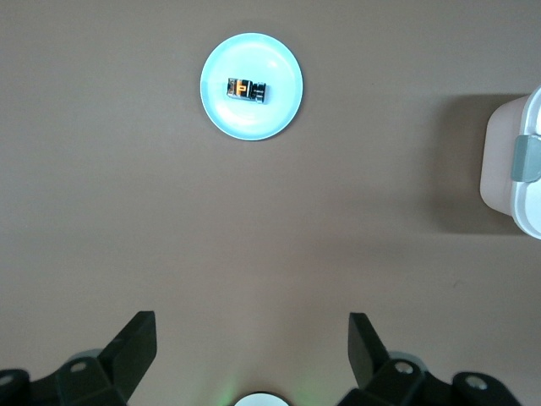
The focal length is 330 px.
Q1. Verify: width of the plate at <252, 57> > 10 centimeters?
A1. Yep

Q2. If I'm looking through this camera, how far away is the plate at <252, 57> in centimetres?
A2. Somewhere near 59 centimeters.

